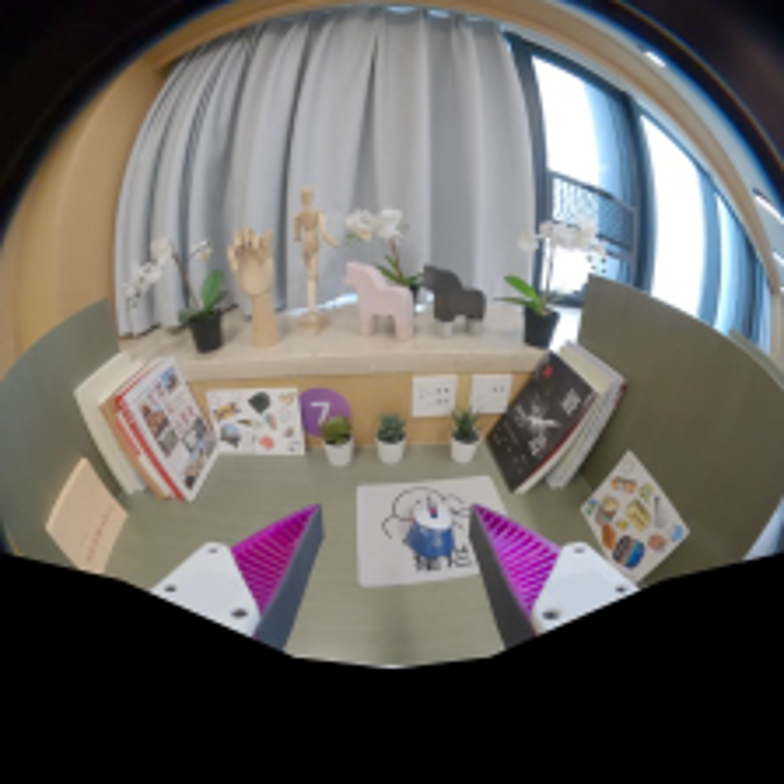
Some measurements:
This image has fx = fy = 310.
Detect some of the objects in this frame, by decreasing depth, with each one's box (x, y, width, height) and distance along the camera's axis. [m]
1. small potted plant: [452, 406, 28, 56], 0.602 m
2. black horse figurine: [424, 266, 62, 70], 0.592 m
3. sticker sheet: [206, 388, 98, 67], 0.584 m
4. white orchid plant: [346, 210, 78, 77], 0.581 m
5. pink horse figurine: [343, 262, 70, 78], 0.580 m
6. small potted plant: [378, 413, 28, 53], 0.579 m
7. small potted plant: [500, 220, 106, 130], 0.572 m
8. wooden mannequin figure: [294, 186, 46, 143], 0.571 m
9. small potted plant: [318, 416, 36, 50], 0.568 m
10. black book: [486, 354, 109, 140], 0.532 m
11. wooden mannequin figure: [228, 228, 52, 118], 0.497 m
12. white mouse pad: [357, 476, 147, 112], 0.454 m
13. red and white book: [116, 357, 101, 143], 0.446 m
14. red and white book: [116, 410, 59, 87], 0.428 m
15. white orchid plant: [126, 238, 102, 88], 0.407 m
16. white orchid plant: [500, 220, 106, 95], 0.404 m

